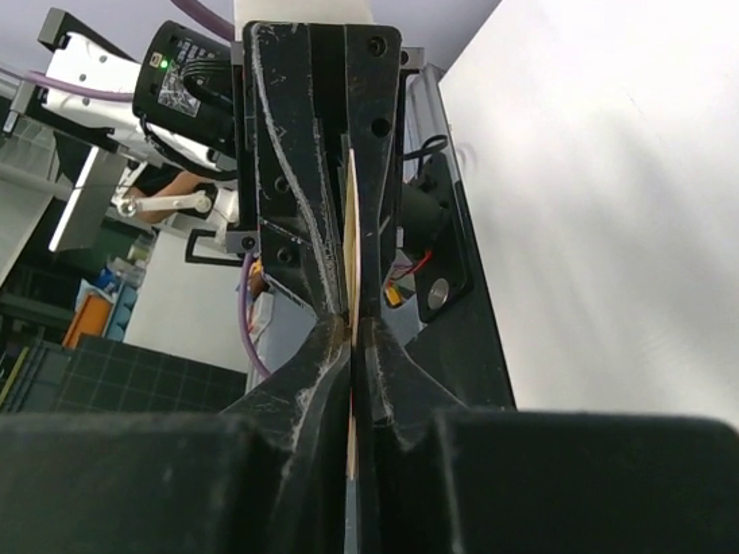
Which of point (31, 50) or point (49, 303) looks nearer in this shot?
point (31, 50)

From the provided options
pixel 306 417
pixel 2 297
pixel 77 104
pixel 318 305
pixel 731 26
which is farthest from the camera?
pixel 2 297

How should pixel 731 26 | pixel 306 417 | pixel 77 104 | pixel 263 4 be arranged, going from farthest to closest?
1. pixel 77 104
2. pixel 731 26
3. pixel 263 4
4. pixel 306 417

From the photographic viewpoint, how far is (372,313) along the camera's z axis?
0.466 ft

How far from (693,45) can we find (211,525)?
39.2 cm

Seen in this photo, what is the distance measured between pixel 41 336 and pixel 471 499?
294.2cm

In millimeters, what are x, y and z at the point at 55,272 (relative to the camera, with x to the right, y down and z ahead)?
(-1559, -18, 2580)

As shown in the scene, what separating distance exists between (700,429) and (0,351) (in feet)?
9.69

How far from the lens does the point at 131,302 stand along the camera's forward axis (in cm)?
244.2

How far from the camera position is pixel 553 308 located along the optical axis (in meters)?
0.36

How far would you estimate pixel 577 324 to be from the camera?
33.4 centimetres

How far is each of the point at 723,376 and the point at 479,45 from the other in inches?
17.87

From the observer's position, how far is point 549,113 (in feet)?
1.40

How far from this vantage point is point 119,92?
1.218 feet

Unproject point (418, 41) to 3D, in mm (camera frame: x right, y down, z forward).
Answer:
(65, -310, 680)

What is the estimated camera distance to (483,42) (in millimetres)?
572

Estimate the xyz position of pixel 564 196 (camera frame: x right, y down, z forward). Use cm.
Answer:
(14.1, -5.8, 38.0)

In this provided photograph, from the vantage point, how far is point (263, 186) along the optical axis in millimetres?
186

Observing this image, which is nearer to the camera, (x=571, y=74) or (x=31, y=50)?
(x=571, y=74)

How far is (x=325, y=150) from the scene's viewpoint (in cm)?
17.6

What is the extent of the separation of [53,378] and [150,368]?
539mm

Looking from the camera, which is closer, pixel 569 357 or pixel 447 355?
pixel 569 357

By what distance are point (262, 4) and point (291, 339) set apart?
63.7 cm
